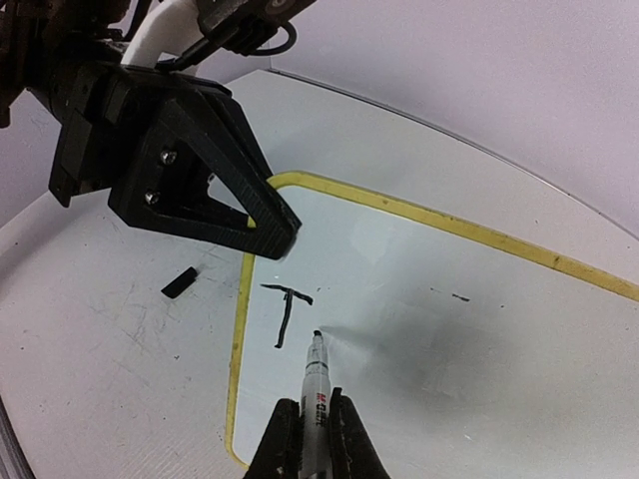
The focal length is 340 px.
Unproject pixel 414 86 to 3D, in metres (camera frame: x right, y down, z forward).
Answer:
(0.182, -0.273, 0.549)

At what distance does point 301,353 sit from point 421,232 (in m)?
0.083

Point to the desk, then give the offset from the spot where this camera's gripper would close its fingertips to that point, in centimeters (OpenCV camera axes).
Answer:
[110,329], offset (-21.2, 4.2, 21.5)

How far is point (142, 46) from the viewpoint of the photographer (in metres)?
0.119

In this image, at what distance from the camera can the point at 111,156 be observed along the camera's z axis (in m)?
0.124

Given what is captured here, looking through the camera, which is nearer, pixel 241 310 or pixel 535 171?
pixel 241 310

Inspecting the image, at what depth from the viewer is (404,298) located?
0.134m

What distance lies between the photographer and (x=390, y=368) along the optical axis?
0.468ft

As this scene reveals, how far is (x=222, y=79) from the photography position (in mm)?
691

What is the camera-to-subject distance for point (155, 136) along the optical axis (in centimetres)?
12.5

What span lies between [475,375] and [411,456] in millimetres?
60

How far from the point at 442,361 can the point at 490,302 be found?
33 millimetres

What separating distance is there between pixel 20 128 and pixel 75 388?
1.379 ft

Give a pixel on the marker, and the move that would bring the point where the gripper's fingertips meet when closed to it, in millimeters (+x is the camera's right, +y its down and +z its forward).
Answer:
[317,374], offset (-1, -6, 17)

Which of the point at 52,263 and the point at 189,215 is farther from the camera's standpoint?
the point at 52,263

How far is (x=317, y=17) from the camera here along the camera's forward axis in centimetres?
58.7

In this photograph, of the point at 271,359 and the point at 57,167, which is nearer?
the point at 57,167

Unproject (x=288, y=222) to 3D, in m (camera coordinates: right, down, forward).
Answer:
(-0.010, -0.008, 0.141)

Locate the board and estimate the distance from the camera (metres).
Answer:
[449,329], 0.129 metres

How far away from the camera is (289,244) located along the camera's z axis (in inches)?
5.56
